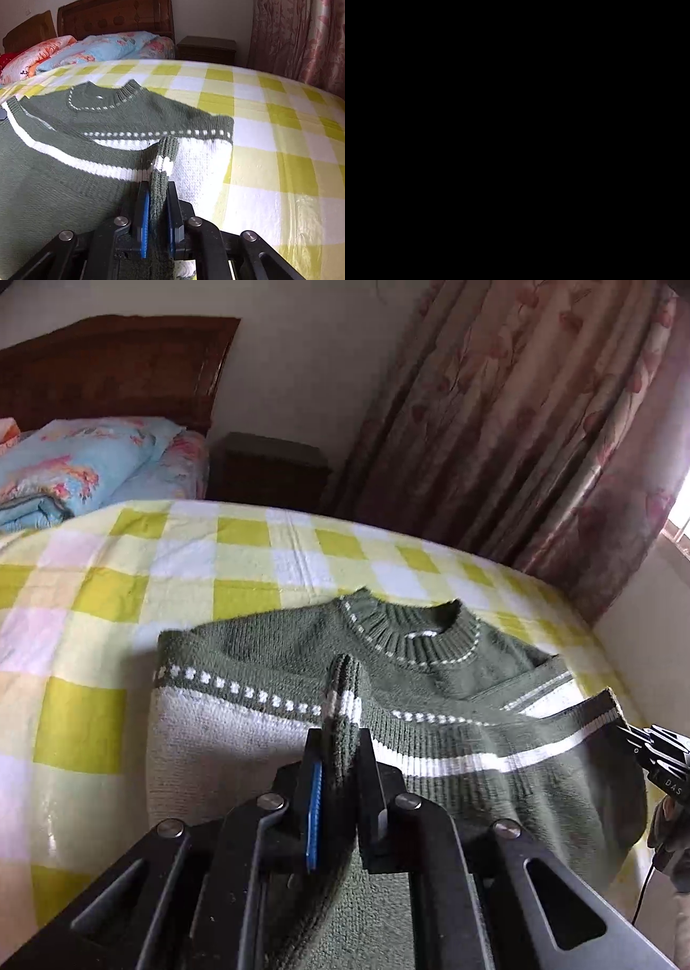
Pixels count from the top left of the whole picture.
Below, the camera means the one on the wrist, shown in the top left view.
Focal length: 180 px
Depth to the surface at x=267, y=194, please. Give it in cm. 15.3 centimeters, roughly.
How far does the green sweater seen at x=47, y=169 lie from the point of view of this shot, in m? Roughly 0.167 meters from the viewpoint.
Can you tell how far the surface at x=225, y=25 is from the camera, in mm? About 1335 millimeters from the camera.
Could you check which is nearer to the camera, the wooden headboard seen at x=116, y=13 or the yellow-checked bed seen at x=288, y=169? Pretty sure it's the yellow-checked bed.
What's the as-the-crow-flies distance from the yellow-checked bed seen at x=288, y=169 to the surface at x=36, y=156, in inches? Around 12.1 inches, point to point.
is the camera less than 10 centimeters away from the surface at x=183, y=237 yes
